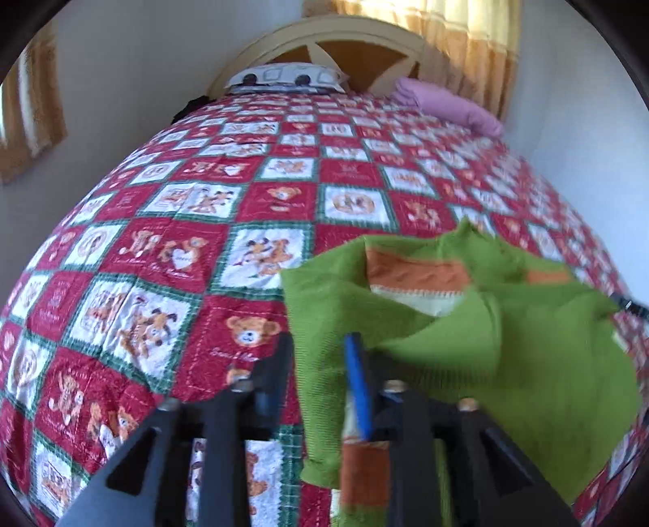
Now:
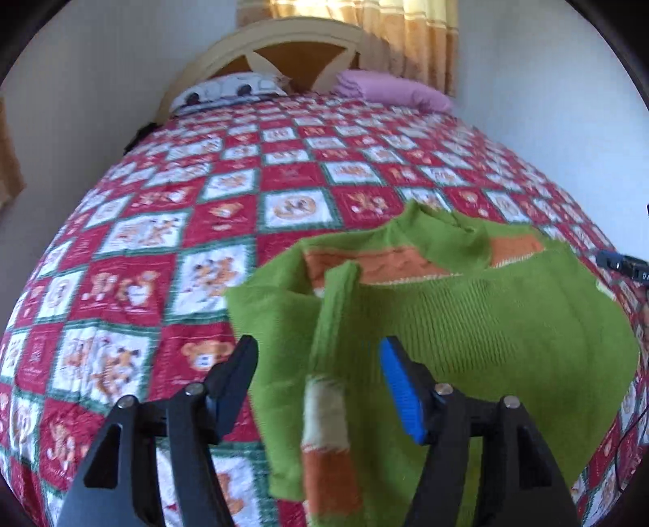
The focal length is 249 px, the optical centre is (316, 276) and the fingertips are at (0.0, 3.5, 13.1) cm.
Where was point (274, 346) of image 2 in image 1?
[328, 333]
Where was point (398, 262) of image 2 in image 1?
[447, 275]
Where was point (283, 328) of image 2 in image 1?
[339, 318]
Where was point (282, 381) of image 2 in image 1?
[332, 368]
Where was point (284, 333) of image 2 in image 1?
[340, 322]
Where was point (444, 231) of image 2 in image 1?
[490, 254]
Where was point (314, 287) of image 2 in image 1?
[371, 284]
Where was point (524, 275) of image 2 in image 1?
[550, 310]
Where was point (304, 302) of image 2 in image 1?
[362, 296]
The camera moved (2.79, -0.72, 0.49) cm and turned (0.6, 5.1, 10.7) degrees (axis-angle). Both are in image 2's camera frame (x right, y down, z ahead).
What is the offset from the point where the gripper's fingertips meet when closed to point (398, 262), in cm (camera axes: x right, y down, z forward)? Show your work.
Match in image 1: (447, 275)
Lens distortion: too large to triangulate
Estimated depth: about 22.4 cm
Right of the camera: about 7.7 cm
Down from the camera: about -1.3 cm
From the fingertips = (right, down, depth) - fingertips = (7.7, -1.3, 22.4) - (0.0, 3.5, 13.1) = (7.7, -4.8, 9.3) cm
Would closing now pinch that exact spot? no
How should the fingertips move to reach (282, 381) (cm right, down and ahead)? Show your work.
Match in image 1: (332, 368)
Lens distortion: too large to triangulate
Estimated depth: about 13.6 cm
Right of the camera: about -2.0 cm
Down from the camera: about 6.2 cm
From the fingertips = (right, down, depth) - fingertips = (-2.0, 6.2, 13.6) - (0.0, 3.5, 13.1) = (-2.0, 2.7, 0.5) cm
Would closing now pinch that exact spot? no
